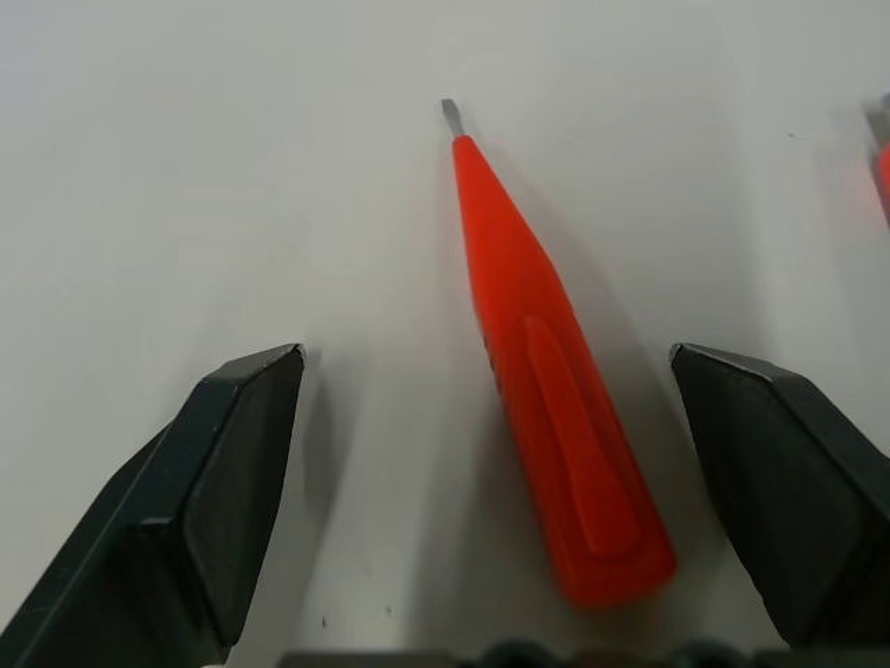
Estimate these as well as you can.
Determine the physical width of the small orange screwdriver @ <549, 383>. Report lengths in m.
0.017
